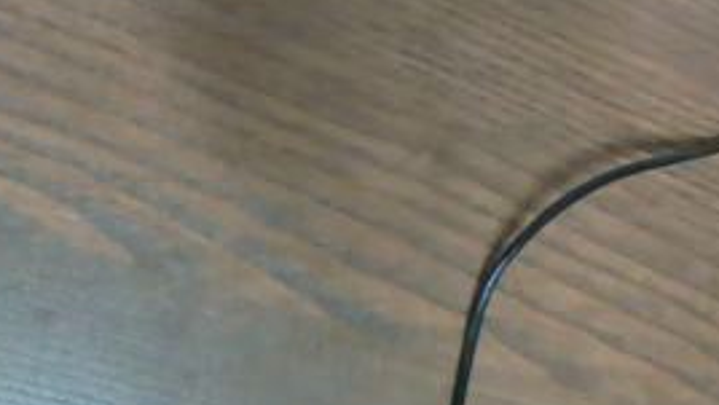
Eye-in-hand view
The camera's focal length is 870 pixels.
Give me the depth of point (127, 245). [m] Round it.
Roughly 0.31 metres from the viewpoint.
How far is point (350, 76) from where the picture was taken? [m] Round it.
That's 0.33 metres.
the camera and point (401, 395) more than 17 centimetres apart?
yes
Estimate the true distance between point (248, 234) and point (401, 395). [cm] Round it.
Estimated: 8 centimetres.
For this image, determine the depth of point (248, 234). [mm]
Roughly 314 millimetres.
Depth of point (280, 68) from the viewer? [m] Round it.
Roughly 0.32 metres from the viewpoint.
